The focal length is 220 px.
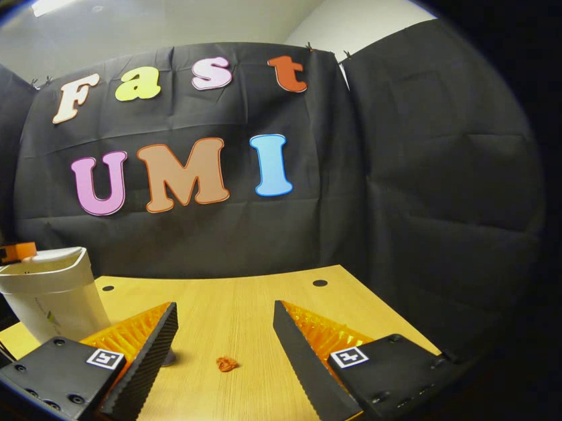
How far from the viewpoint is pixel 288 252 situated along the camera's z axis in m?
0.917

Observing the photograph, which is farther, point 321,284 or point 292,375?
point 321,284

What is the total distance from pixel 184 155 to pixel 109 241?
0.530m

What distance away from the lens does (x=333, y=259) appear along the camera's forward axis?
3.190ft

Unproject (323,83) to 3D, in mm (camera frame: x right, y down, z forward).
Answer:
(257, -693, 912)

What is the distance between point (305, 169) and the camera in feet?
2.977

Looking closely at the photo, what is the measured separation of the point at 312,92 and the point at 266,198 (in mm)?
621

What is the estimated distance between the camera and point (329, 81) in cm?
93.2

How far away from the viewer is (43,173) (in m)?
0.530

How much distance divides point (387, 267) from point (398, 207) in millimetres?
321

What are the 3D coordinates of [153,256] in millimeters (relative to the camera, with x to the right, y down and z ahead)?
(-518, 212, 780)

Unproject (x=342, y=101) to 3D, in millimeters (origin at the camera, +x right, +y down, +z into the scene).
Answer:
(342, -603, 952)

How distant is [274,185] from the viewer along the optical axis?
34.71 inches

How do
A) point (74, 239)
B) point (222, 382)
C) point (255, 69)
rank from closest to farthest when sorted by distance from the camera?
point (222, 382)
point (74, 239)
point (255, 69)

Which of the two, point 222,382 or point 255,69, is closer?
point 222,382

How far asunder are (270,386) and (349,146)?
102.3 centimetres

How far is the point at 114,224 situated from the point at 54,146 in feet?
1.818

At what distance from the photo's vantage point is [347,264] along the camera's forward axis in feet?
3.278

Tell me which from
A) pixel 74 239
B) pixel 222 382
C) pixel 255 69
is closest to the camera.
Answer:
pixel 222 382

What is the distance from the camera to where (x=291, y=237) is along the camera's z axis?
915 mm

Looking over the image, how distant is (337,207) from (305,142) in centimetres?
34.1

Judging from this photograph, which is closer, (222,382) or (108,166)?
(222,382)

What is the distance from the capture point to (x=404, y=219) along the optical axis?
33.97 inches
